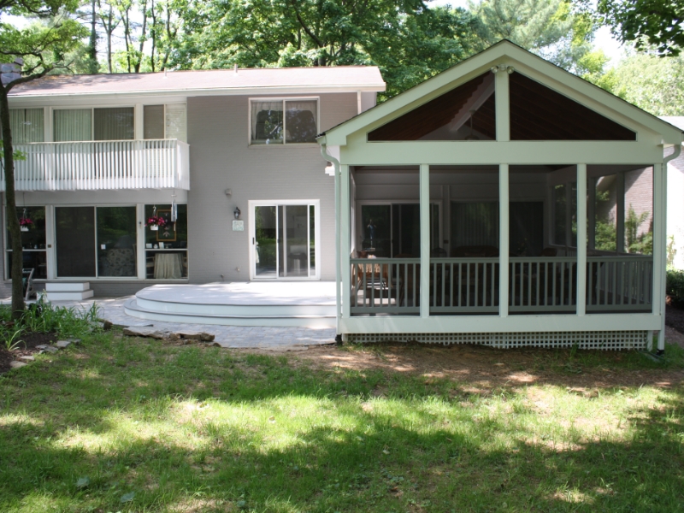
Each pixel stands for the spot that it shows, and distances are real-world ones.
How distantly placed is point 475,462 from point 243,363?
12.4 ft

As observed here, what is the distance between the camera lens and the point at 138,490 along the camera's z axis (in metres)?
4.06

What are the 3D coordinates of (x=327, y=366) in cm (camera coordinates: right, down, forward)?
(-19, 145, 766)

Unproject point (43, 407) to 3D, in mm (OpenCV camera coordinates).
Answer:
(-2859, 1444, 5584)

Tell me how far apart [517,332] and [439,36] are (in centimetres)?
1790

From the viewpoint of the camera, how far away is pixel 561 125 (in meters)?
8.55

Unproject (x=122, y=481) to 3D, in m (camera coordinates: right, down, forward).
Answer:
(-1.57, 1.62, 4.19)

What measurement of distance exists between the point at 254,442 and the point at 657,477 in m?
3.21

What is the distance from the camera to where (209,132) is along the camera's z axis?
15767mm

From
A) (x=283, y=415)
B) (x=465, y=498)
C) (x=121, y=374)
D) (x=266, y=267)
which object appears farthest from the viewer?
(x=266, y=267)

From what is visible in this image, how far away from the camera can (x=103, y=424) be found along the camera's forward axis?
522 cm

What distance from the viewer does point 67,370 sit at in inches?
267

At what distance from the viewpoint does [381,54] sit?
23.0m

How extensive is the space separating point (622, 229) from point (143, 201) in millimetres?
12060

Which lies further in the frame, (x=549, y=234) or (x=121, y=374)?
(x=549, y=234)

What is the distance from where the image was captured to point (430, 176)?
45.3 ft

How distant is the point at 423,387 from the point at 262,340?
3.82 m

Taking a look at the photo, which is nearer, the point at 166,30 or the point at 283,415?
the point at 283,415

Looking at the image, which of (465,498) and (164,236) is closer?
(465,498)

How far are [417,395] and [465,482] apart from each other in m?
2.09

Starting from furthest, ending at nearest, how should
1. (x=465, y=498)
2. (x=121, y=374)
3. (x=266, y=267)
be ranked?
(x=266, y=267) > (x=121, y=374) > (x=465, y=498)

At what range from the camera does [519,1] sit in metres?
33.1

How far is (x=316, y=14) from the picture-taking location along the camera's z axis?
23041 millimetres
